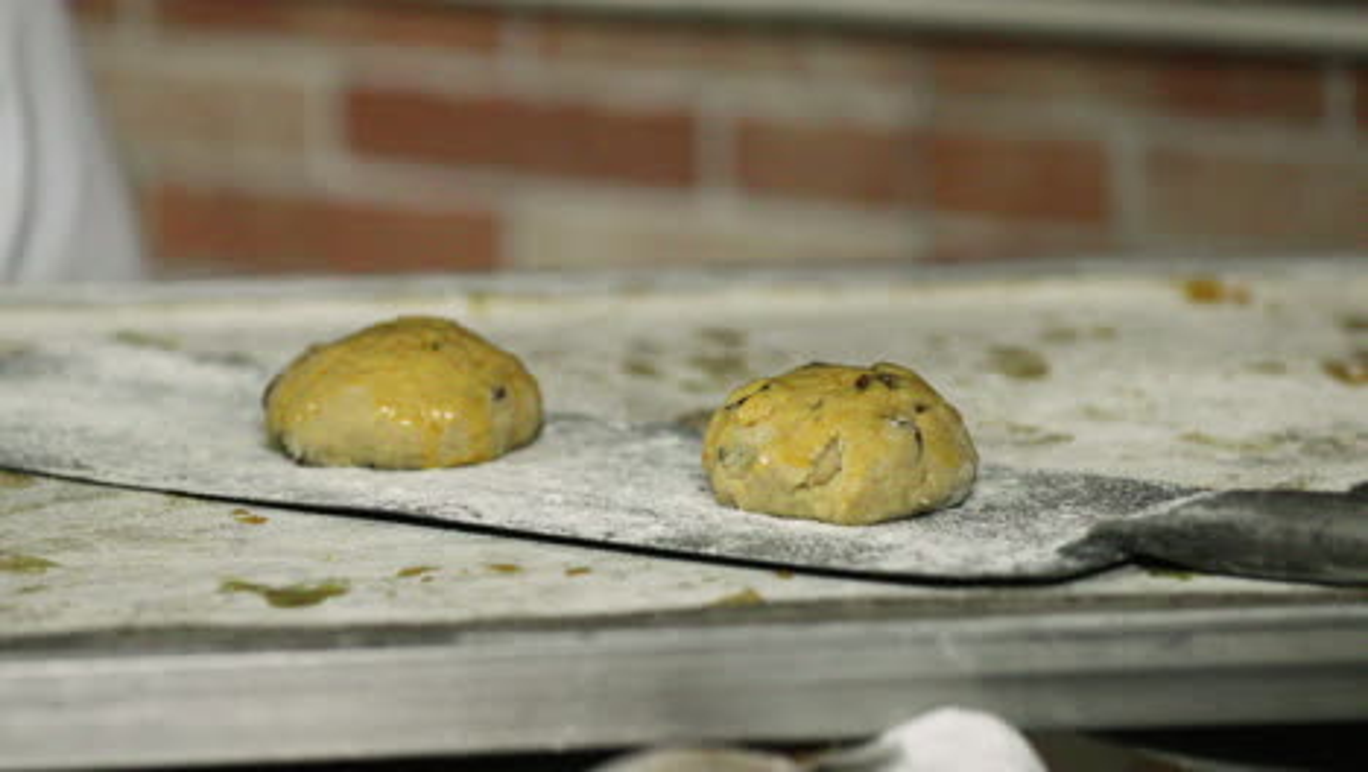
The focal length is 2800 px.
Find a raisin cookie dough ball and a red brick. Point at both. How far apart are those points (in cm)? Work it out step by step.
Raisin cookie dough ball: at (404, 399), depth ≈ 92.1 cm
Red brick: at (1132, 80), depth ≈ 146.9 cm
Offset across the image ≈ 36.6 cm
Depth offset = 146.9 - 92.1 = 54.8 cm
Distance = √(offset across the image² + depth offset²) = √(36.6² + 54.8²) = 65.9 cm
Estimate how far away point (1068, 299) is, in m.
1.104
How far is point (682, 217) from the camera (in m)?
1.567
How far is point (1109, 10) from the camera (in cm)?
145.0
